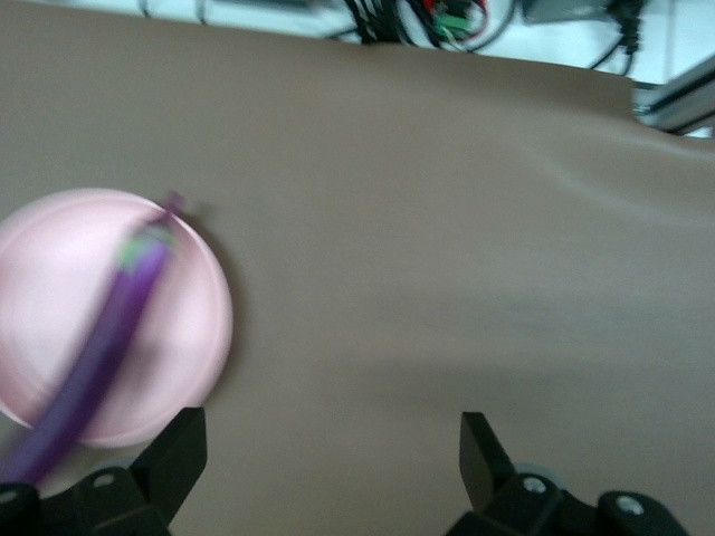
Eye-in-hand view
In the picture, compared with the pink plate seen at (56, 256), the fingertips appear lower.
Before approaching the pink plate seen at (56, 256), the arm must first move 24 cm to the left and 6 cm up.
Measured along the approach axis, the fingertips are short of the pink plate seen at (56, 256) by 19 cm.
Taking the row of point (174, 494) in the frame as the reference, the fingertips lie above it.
